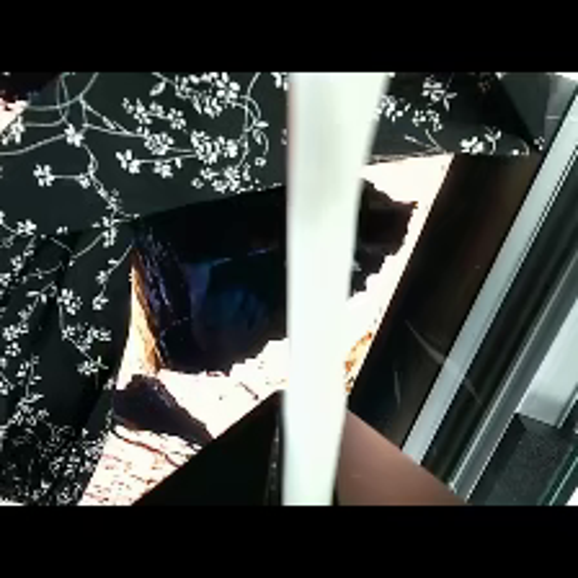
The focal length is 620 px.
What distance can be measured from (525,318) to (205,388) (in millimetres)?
162

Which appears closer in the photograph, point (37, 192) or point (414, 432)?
point (37, 192)

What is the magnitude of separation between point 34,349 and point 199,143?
121mm

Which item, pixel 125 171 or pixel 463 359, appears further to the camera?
pixel 463 359

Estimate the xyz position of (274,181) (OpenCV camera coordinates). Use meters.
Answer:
(0.001, -0.047, 0.242)

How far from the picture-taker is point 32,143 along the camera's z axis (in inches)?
8.73

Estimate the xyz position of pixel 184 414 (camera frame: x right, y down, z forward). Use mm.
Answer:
(-44, 56, 308)

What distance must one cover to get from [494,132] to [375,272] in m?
0.088

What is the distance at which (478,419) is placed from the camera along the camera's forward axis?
1.053 feet

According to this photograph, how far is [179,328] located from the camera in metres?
0.284

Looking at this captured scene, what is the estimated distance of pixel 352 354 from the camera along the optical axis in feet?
1.050

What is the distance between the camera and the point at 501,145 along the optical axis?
237mm

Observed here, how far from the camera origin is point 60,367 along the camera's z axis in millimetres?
278

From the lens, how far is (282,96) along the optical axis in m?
0.218

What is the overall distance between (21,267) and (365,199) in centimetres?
15.3

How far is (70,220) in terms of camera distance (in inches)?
9.25

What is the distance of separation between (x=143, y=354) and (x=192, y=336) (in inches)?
1.05

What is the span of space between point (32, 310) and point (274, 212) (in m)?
0.113

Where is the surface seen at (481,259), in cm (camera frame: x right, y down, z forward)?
(10.2, -2.1, 30.1)

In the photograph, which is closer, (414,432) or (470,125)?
(470,125)

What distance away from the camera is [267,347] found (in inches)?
11.50
